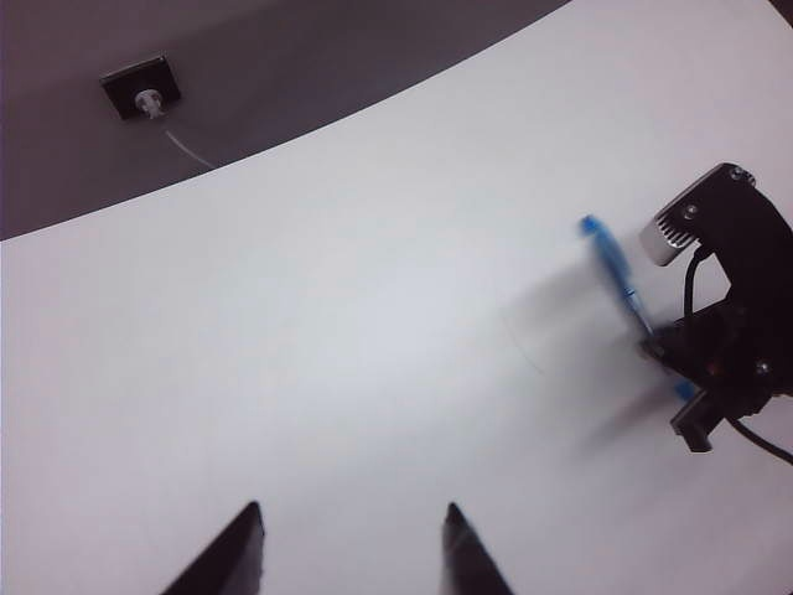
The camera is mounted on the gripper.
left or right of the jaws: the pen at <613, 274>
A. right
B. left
A
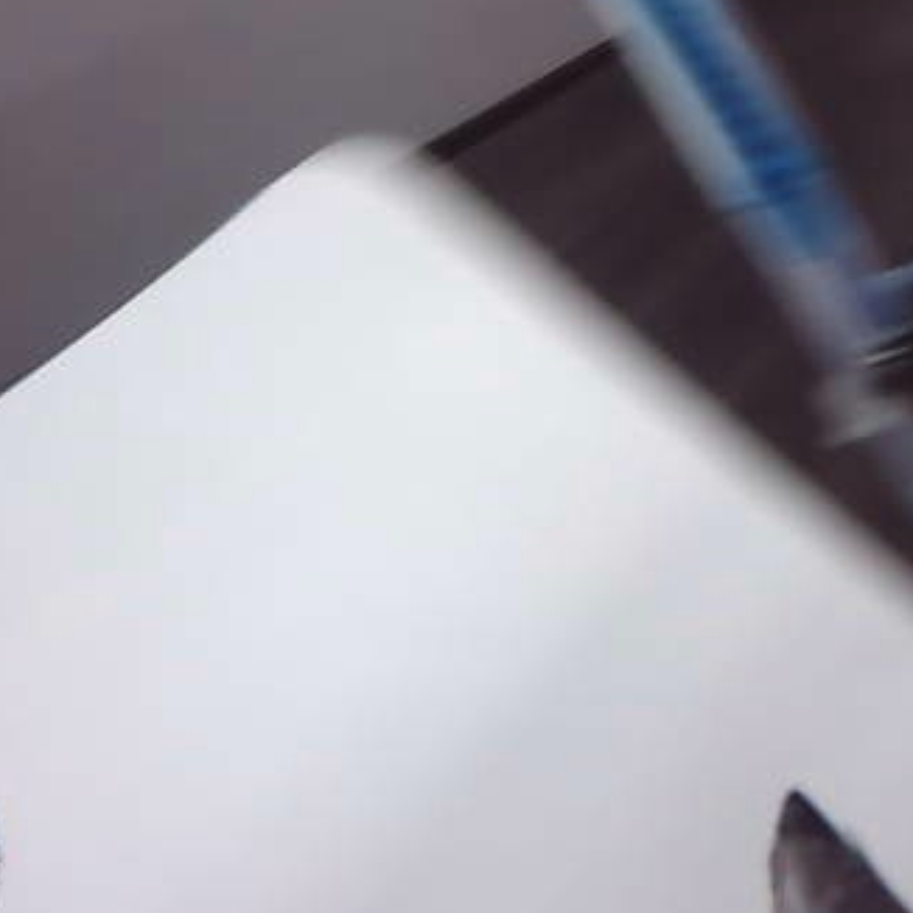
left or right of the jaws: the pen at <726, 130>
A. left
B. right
B
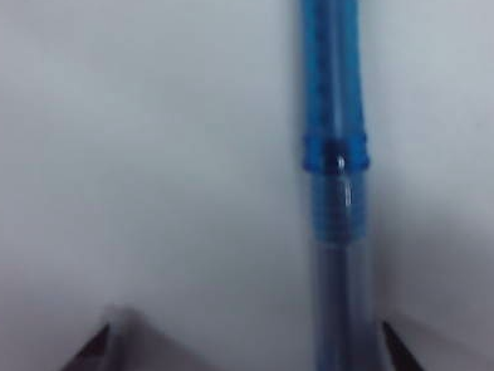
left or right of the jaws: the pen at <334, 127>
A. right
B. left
A
